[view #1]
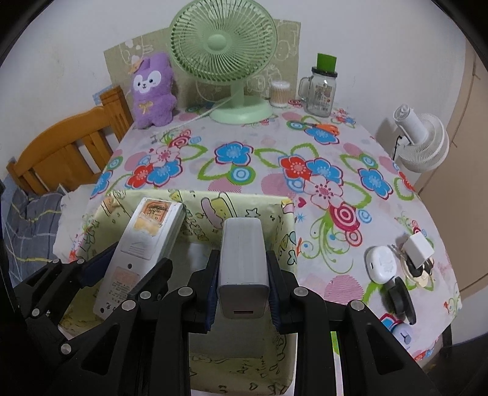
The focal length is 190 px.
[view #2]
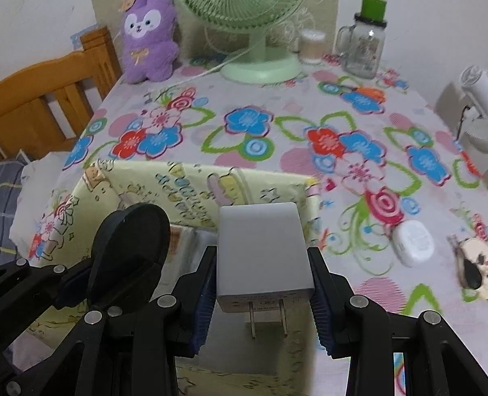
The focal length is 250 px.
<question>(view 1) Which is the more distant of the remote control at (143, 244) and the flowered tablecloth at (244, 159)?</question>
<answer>the flowered tablecloth</answer>
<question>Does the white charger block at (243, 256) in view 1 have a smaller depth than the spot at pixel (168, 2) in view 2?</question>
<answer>yes</answer>
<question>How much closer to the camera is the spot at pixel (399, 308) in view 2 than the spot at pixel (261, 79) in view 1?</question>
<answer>291 millimeters</answer>
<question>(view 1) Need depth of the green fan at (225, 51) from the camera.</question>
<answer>254 millimeters</answer>
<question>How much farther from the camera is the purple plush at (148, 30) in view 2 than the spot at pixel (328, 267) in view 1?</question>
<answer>191 millimeters</answer>
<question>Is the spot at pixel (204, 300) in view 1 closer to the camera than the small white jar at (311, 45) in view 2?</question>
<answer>yes</answer>
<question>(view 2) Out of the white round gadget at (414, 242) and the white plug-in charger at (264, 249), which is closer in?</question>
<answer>the white plug-in charger</answer>
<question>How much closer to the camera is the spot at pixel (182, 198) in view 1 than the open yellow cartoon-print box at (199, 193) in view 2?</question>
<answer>35 millimeters</answer>
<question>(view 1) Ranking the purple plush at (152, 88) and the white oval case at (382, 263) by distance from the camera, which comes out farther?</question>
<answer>the purple plush</answer>
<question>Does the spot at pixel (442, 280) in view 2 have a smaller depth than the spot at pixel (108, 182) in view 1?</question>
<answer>yes</answer>
